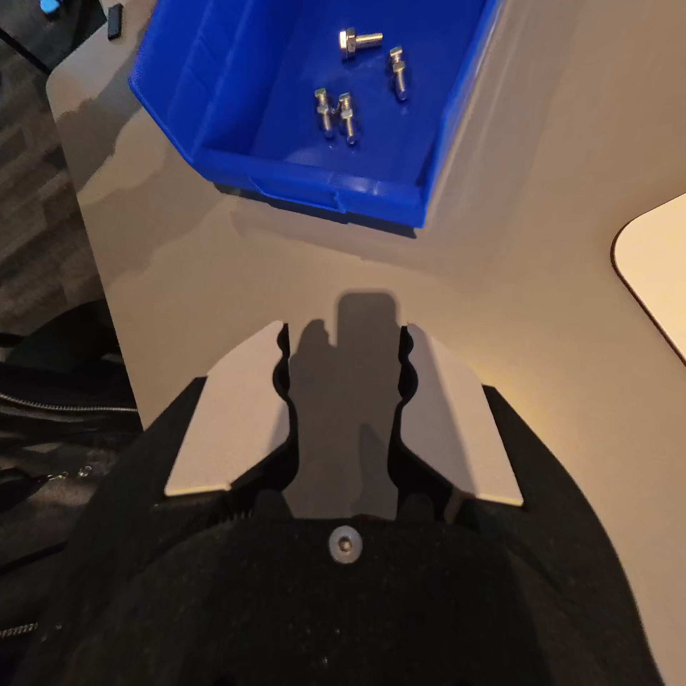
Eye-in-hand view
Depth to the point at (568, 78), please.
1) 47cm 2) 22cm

2

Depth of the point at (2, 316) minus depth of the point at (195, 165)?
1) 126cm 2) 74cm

1

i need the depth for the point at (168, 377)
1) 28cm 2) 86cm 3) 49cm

1

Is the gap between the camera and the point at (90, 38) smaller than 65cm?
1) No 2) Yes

2

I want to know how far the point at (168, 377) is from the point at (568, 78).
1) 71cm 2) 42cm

2

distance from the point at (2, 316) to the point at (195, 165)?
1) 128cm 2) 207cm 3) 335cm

2

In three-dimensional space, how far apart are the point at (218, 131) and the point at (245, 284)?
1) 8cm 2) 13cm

2

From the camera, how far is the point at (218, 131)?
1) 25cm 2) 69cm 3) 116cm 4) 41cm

1

